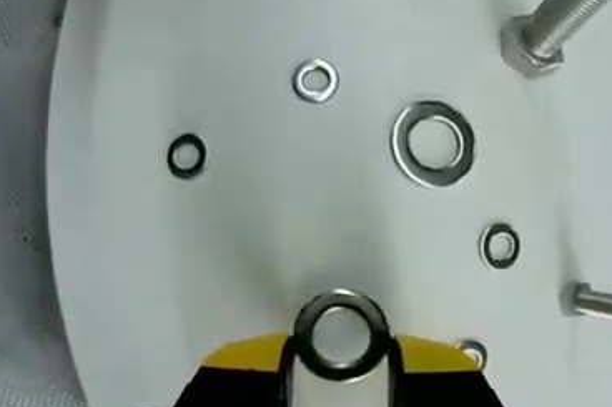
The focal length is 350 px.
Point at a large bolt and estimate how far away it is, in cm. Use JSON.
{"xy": [534, 39], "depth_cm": 12.5}
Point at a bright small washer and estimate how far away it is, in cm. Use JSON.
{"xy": [316, 67], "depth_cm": 14.3}
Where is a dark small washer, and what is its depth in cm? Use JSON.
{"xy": [187, 138], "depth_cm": 13.9}
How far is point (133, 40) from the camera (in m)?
0.149
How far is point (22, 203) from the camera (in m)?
0.135
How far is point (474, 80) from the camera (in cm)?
14.1
